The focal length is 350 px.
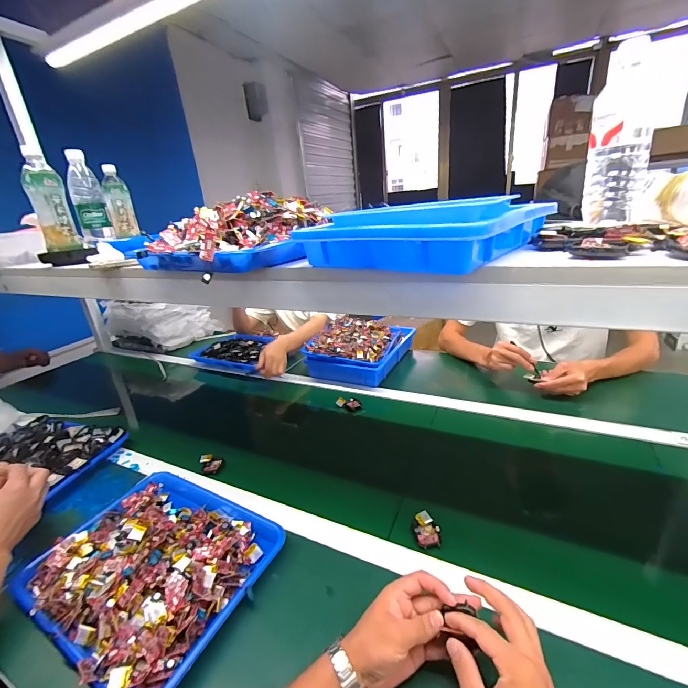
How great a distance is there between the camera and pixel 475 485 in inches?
45.12

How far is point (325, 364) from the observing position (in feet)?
3.287

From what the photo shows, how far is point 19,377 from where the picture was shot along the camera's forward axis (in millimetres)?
1372

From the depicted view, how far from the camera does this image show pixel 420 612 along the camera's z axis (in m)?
0.383

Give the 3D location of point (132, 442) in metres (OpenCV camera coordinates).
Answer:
(-0.976, 0.453, 1.615)

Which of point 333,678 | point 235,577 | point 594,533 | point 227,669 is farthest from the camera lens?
point 594,533

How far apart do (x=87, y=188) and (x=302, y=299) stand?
2.065ft

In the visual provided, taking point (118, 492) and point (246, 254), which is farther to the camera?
point (118, 492)

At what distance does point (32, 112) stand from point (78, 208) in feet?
2.533

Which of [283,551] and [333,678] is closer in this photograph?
[333,678]

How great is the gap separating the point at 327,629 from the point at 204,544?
0.654 feet

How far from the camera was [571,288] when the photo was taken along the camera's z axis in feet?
1.030

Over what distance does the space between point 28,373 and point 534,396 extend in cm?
174.9

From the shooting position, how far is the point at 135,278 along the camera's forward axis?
577 millimetres

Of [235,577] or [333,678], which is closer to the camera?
[333,678]

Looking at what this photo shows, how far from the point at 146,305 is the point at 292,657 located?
125.4 cm

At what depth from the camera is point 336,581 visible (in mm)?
478

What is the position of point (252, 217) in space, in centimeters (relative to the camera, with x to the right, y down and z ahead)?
(-11.6, -16.1, 44.4)

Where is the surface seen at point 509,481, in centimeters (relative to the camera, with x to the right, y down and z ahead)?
(51.1, 42.4, 108.2)

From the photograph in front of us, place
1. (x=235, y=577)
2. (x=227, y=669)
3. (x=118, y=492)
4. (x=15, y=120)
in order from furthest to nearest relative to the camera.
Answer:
(x=15, y=120)
(x=118, y=492)
(x=235, y=577)
(x=227, y=669)

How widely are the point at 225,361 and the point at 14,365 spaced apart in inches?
44.81

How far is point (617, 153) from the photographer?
0.472m

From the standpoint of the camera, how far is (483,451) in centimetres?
114.6
